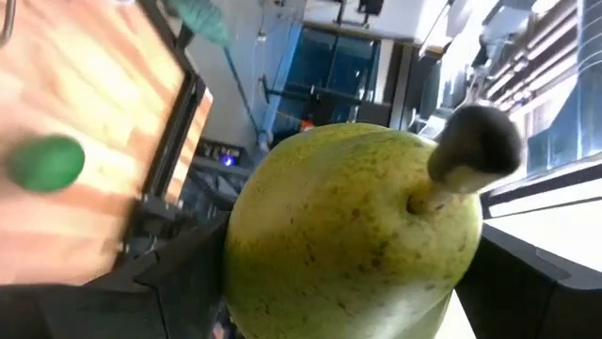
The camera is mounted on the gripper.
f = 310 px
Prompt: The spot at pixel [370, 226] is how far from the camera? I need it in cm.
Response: 6.2 cm

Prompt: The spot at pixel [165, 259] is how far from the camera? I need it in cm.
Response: 7.0 cm

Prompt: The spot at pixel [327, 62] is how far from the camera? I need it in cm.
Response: 493.2 cm

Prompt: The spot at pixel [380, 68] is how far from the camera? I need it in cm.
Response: 479.3 cm

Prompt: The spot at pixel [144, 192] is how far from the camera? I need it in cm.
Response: 69.0 cm

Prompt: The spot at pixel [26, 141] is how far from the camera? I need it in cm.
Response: 38.7 cm

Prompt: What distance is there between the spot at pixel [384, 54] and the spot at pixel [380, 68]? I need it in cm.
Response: 23.6 cm

